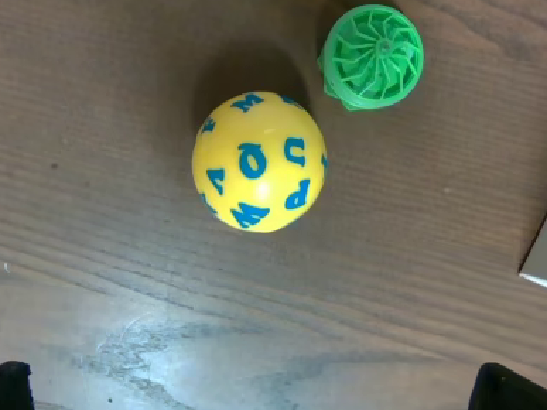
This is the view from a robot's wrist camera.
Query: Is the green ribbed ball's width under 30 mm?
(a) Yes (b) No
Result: (b) No
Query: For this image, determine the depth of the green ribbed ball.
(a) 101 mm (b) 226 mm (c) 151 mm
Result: (b) 226 mm
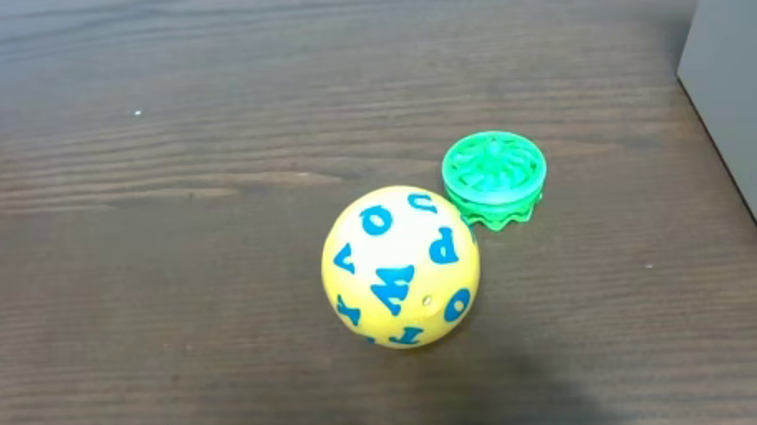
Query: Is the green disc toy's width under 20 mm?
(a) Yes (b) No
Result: (b) No
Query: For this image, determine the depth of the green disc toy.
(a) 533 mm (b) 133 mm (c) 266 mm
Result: (c) 266 mm
